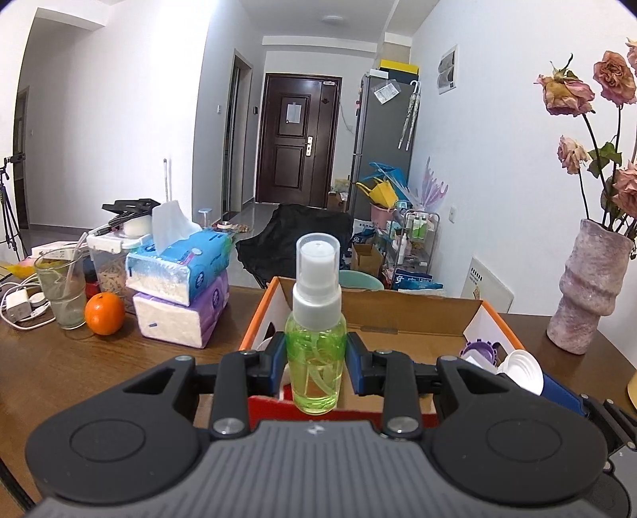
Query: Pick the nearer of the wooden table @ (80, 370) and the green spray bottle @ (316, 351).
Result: The green spray bottle, I think.
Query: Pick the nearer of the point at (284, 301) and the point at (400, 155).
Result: The point at (284, 301), I think.
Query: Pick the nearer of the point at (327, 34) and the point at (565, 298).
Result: The point at (565, 298), I think.
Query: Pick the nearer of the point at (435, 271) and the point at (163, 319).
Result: The point at (163, 319), I think.
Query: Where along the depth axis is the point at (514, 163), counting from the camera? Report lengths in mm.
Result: I'd say 1020 mm.
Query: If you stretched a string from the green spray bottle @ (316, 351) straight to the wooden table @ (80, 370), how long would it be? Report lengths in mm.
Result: Roughly 341 mm.
